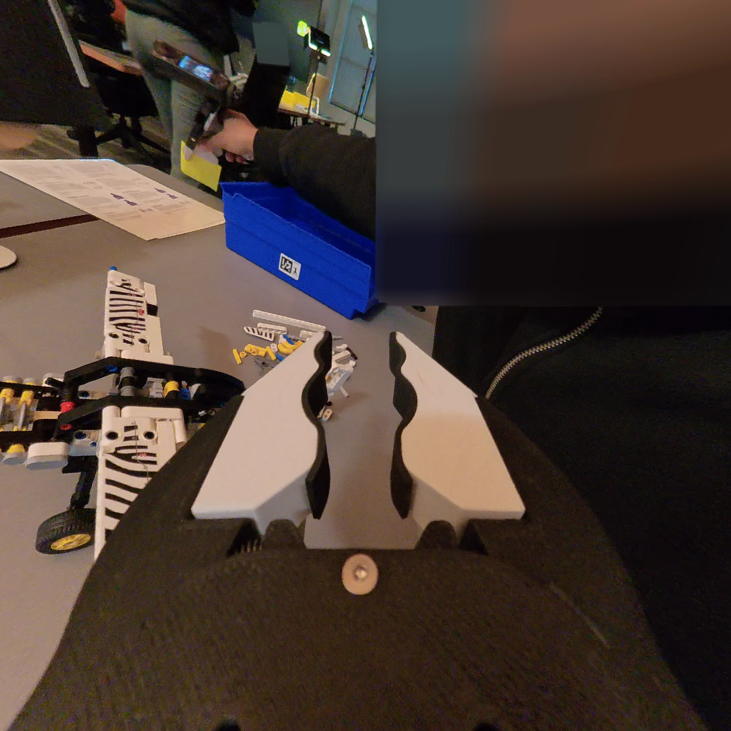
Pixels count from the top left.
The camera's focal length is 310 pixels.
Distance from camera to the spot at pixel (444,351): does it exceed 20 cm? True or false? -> true
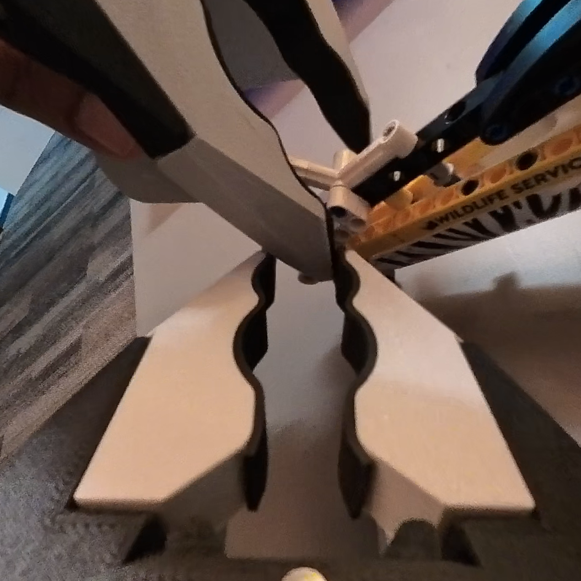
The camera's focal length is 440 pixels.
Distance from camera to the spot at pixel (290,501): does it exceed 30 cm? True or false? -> false
